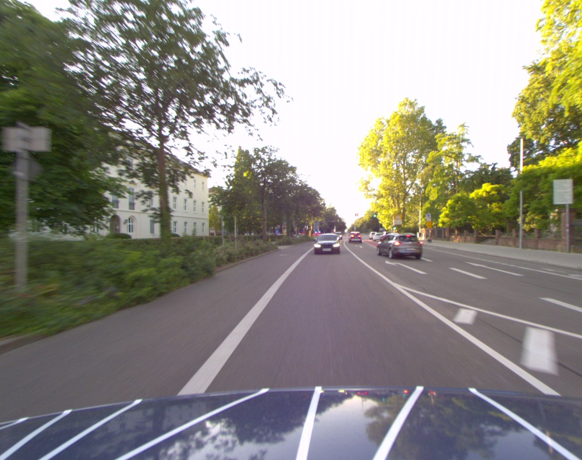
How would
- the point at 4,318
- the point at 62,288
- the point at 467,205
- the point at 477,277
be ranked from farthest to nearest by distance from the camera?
the point at 467,205 > the point at 477,277 > the point at 62,288 > the point at 4,318

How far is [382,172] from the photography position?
57.0m

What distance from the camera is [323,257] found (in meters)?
18.9

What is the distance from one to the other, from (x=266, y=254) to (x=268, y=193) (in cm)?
649

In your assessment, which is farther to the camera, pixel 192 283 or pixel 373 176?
pixel 373 176

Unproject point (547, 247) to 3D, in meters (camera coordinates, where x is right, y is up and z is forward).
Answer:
(17.84, -1.23, 19.15)

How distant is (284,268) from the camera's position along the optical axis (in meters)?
14.6

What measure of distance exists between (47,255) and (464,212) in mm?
36853

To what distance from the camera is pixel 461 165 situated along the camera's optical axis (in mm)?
44249

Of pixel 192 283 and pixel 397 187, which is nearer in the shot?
pixel 192 283

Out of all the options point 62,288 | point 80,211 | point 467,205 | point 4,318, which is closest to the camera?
point 4,318

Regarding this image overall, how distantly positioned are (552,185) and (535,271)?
35.8 feet

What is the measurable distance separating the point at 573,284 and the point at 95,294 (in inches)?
527

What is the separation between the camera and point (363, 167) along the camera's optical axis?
65.8 m

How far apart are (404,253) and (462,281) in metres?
5.35

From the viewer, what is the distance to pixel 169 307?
24.7 feet

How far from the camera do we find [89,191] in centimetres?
1627

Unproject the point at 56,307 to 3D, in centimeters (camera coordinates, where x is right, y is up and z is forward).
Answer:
(-427, -143, 594)

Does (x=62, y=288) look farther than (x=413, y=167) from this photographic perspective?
No

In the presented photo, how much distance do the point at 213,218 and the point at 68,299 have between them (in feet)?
217

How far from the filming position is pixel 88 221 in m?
14.8

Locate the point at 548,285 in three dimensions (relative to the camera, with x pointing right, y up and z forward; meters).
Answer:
(8.00, -1.72, 8.52)

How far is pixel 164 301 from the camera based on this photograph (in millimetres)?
8150
